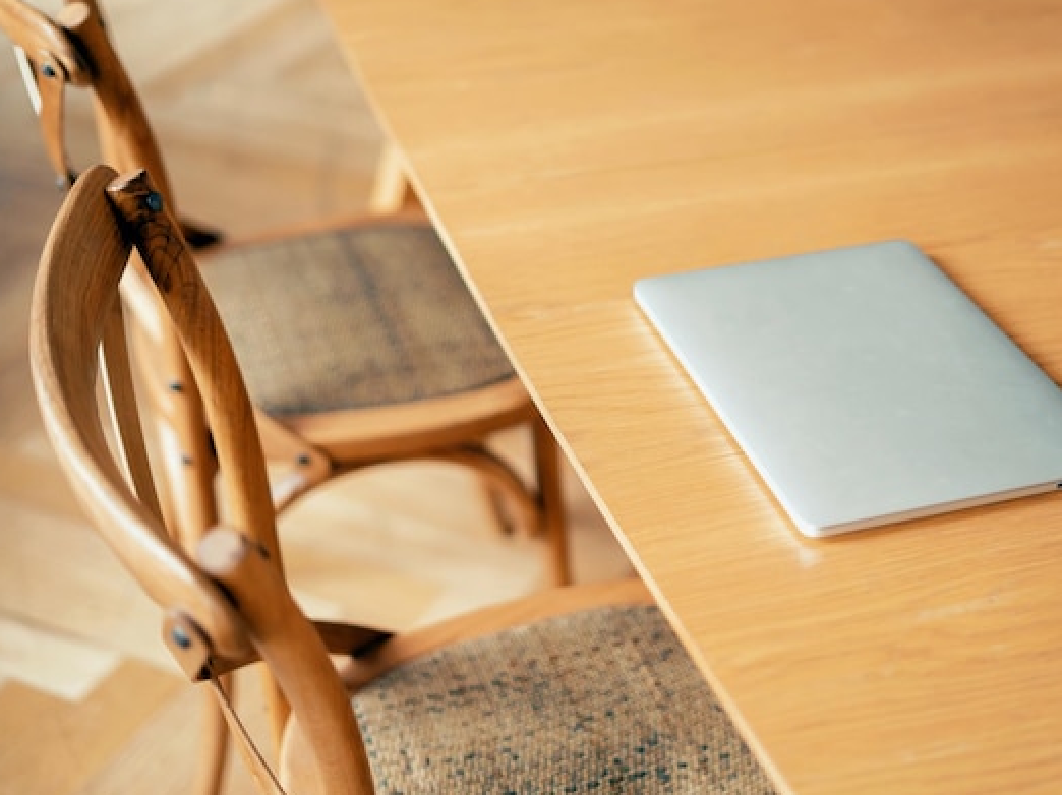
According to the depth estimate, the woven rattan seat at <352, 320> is 203 cm from the camera.
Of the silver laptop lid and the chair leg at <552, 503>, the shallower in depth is the silver laptop lid.
